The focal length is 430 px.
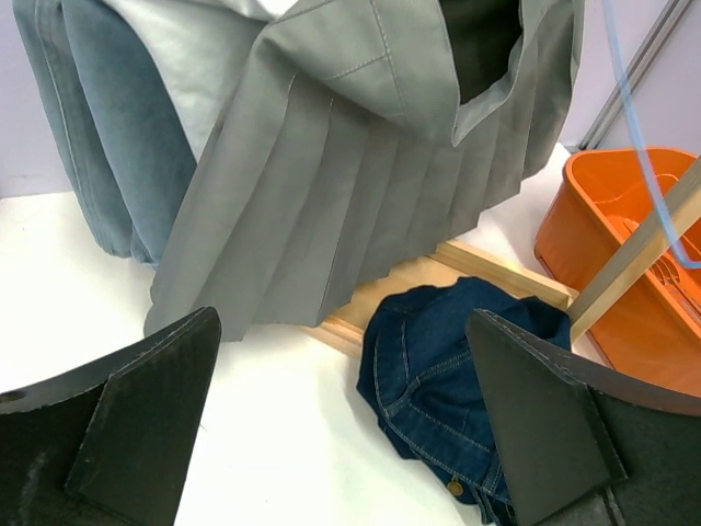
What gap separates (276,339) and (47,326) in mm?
296

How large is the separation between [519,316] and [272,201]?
0.323 m

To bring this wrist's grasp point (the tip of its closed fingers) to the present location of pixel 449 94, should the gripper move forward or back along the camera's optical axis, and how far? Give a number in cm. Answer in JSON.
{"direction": "forward", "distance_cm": 13.5}

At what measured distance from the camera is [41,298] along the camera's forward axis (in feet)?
1.882

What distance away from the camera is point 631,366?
21.66 inches

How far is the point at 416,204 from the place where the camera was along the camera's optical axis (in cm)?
51.2

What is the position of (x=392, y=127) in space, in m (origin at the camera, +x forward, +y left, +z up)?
(0.384, -0.036, 0.125)

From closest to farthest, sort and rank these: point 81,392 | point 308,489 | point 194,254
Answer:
point 81,392, point 194,254, point 308,489

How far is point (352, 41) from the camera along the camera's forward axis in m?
0.270

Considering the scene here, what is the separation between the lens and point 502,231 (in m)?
0.757

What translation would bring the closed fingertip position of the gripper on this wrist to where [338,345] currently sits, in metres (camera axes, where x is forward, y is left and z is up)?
(0.412, 0.015, -0.084)

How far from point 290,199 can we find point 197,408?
0.812ft

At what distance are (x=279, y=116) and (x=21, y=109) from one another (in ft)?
1.702

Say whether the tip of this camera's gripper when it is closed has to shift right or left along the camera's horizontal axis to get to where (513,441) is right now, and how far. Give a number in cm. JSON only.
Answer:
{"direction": "right", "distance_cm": 4.5}

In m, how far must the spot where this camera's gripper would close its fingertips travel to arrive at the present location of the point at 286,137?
0.205

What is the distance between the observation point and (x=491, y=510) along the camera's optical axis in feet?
1.374

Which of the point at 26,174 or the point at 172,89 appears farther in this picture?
the point at 26,174

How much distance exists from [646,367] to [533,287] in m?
0.173

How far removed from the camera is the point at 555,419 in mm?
90

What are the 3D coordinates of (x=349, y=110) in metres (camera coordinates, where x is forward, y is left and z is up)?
(0.337, 0.002, 0.124)

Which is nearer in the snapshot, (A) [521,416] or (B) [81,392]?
(B) [81,392]

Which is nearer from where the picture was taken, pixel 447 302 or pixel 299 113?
pixel 299 113

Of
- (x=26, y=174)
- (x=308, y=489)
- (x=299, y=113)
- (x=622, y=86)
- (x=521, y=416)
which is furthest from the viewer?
(x=622, y=86)

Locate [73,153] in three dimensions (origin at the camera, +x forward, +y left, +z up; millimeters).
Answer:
(412, 271, 110)

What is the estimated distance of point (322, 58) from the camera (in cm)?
27.3

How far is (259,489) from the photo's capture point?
45.6cm

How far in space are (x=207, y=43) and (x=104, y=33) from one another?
0.073 meters
